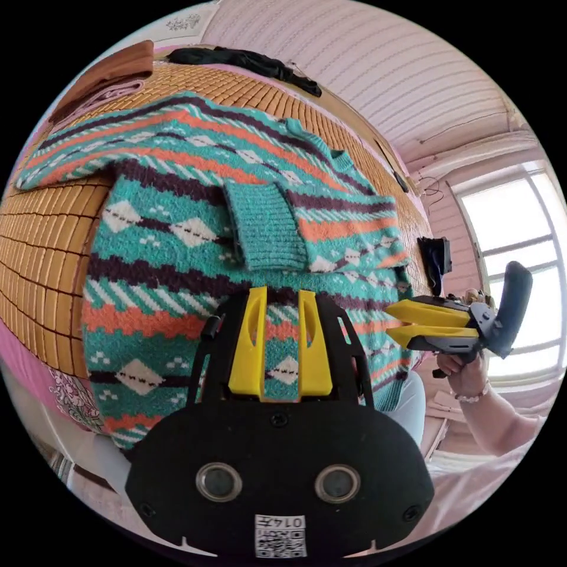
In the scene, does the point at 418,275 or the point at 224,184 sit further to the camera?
the point at 418,275

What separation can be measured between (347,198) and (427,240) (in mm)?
655

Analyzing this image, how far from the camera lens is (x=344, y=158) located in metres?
0.307

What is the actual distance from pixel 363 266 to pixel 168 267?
0.828 feet

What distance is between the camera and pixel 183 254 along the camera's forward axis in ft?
0.409

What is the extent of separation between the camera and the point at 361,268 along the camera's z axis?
0.789 ft

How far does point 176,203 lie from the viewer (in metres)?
0.124

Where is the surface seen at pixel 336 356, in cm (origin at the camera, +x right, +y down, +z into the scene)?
(2.5, 3.2, 7.4)

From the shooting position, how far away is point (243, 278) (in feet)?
0.504

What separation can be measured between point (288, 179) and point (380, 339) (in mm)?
305

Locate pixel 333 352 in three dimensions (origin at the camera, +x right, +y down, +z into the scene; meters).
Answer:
(0.023, 0.030, 0.076)

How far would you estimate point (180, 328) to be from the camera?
0.116 meters

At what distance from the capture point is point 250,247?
0.149 metres

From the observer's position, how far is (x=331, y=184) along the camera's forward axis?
0.891 feet

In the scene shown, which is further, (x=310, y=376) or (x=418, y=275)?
(x=418, y=275)

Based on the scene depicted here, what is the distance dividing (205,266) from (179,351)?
0.075 meters

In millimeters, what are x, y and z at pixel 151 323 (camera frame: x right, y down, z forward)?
(-104, 26, 102)

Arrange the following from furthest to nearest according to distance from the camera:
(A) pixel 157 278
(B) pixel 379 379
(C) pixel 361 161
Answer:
(C) pixel 361 161
(B) pixel 379 379
(A) pixel 157 278

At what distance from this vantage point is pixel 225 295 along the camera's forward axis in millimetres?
142

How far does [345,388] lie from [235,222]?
153 mm

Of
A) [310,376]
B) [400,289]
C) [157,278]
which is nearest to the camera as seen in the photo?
[310,376]

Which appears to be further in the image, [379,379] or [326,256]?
[379,379]

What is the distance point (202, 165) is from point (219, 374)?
205 millimetres
